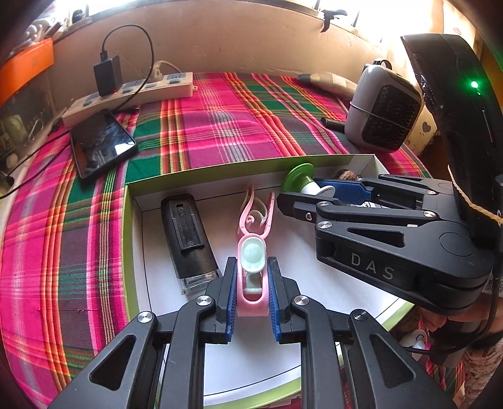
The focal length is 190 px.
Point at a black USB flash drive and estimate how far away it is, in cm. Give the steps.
Location: (187, 239)
Endpoints: (168, 248), (206, 234)
Apparent span = sqrt((206 - 168)**2 + (248 - 234)**2) = 40 px
True span ~ 2.5 cm
Depth = focal length * true span / apparent span = 190 * 2.5 / 40 = 11.9 cm
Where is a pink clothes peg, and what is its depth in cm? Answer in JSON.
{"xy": [253, 252], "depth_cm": 11.2}
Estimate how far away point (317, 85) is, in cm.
35.5
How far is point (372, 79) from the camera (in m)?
0.162
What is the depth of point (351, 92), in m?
0.334
